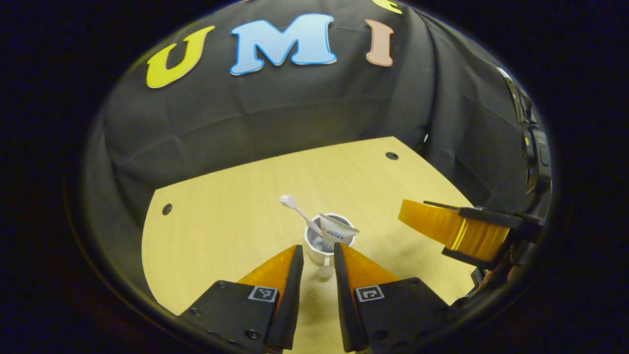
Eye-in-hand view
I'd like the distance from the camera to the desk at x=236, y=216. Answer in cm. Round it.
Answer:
32 centimetres.
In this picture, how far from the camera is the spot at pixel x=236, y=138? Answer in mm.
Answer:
496 millimetres.
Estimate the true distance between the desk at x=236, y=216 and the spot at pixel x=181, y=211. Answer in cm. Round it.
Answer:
20 centimetres.
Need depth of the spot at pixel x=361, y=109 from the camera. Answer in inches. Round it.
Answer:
22 inches.
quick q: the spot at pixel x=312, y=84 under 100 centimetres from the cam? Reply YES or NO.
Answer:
YES.
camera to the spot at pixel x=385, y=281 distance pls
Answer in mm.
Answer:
68 millimetres.
